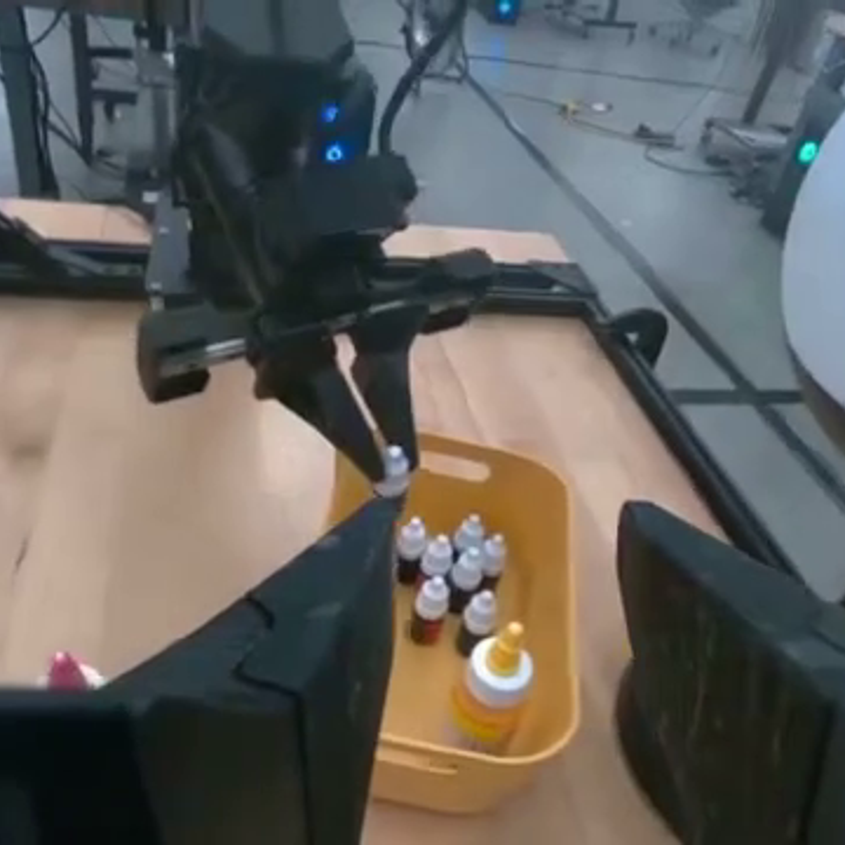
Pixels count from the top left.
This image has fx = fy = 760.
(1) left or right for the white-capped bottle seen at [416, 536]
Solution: left
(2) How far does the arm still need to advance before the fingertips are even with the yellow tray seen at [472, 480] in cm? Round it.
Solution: 37 centimeters
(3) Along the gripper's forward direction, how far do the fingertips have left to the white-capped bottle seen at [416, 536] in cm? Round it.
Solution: 31 centimeters
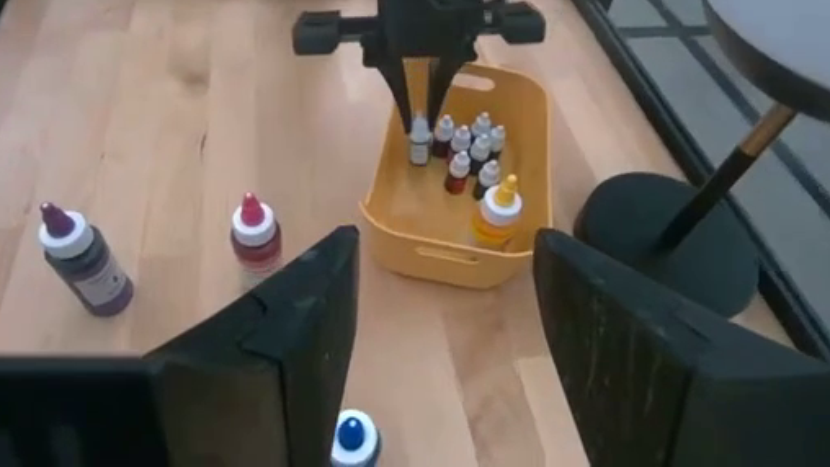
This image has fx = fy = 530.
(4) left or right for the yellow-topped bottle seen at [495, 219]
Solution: right
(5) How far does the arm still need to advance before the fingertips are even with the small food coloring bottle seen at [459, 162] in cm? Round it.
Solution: 35 centimeters
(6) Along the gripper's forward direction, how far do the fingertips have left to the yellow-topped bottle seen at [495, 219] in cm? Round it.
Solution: 25 centimeters
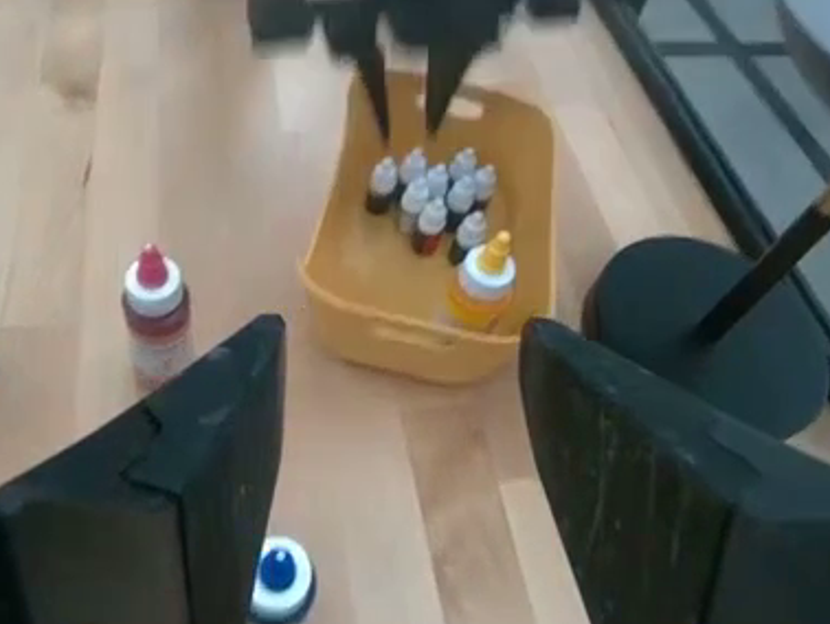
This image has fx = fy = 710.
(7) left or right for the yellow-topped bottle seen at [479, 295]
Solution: right
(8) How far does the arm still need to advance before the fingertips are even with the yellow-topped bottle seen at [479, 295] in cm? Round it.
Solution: 25 centimeters
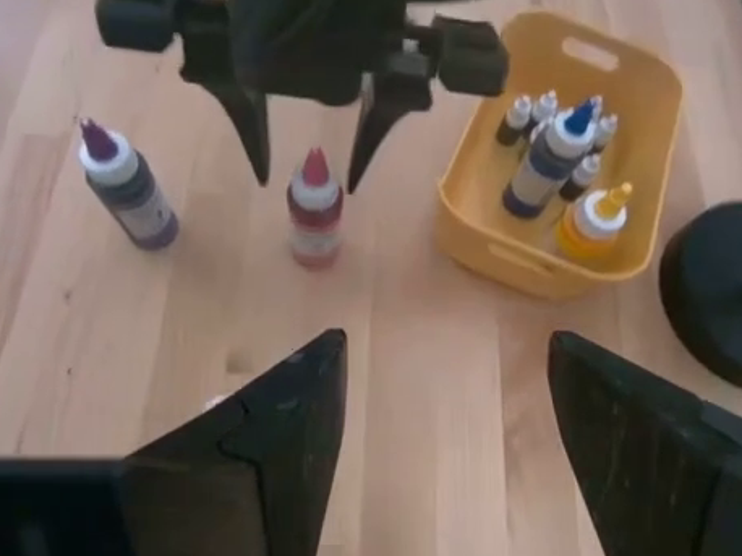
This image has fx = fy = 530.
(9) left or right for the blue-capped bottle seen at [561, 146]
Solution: right
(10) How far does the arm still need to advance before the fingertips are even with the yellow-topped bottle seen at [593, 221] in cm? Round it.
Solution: 21 centimeters
